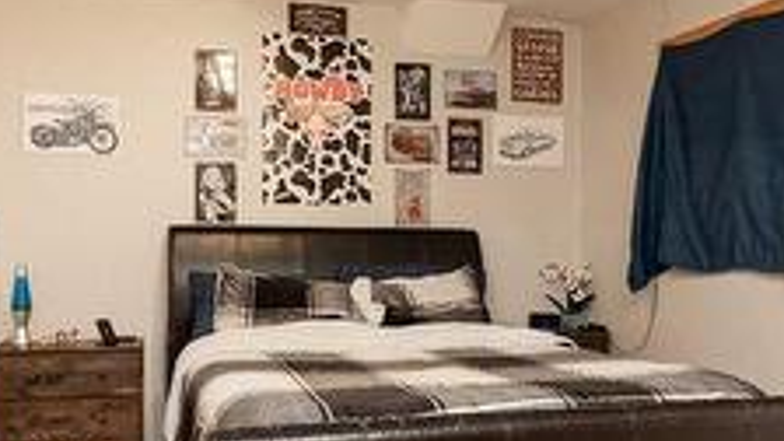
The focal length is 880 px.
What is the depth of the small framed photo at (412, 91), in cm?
448.4
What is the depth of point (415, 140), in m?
4.477
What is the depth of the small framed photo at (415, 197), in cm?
447.3
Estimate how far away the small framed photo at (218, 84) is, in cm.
421.1
